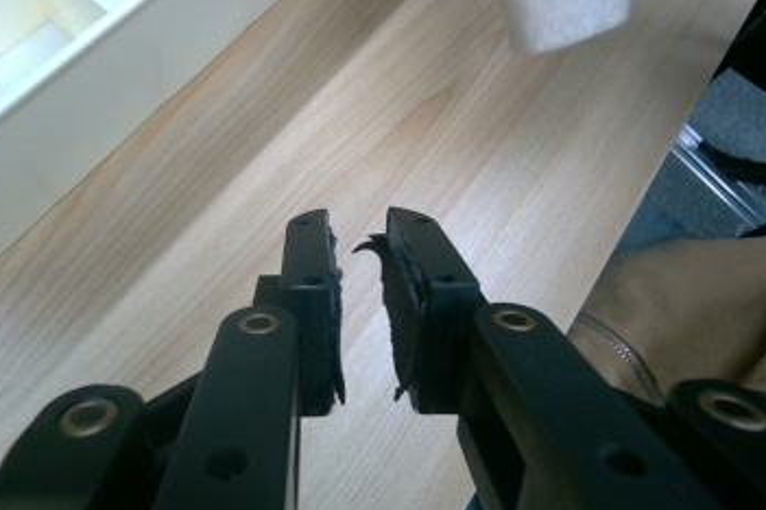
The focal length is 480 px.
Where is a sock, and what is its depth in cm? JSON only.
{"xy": [559, 18], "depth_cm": 17.0}
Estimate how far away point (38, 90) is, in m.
0.124
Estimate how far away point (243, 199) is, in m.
0.206
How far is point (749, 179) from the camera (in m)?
1.080
